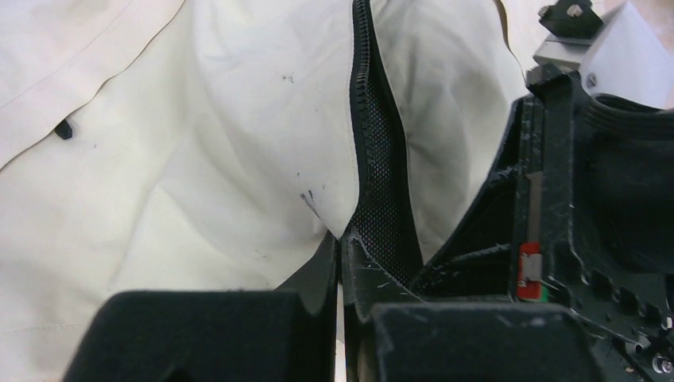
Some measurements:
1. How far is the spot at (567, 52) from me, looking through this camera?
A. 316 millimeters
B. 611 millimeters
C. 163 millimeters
C
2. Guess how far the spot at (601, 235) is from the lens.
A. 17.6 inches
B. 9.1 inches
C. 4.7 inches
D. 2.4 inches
C
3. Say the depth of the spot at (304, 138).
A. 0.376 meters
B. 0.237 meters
B
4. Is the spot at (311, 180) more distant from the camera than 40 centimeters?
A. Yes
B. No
B
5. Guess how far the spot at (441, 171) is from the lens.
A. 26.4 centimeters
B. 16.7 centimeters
A
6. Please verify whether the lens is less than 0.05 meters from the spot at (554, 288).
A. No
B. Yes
A
